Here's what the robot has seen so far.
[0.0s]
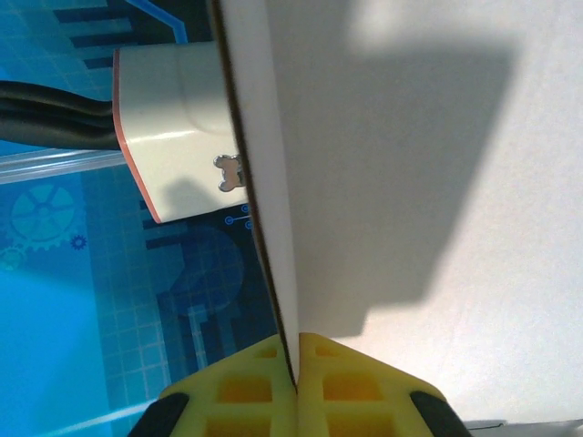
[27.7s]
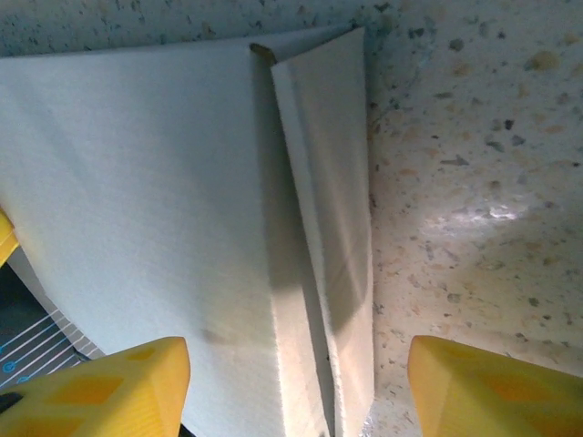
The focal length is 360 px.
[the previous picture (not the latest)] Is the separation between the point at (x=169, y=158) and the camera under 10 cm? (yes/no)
no
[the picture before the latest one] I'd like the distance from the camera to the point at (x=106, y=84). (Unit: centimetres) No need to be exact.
59 cm
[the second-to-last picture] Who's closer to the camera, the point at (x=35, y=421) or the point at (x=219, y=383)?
the point at (x=219, y=383)
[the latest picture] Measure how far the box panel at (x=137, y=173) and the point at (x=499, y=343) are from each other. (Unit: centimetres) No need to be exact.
11 cm
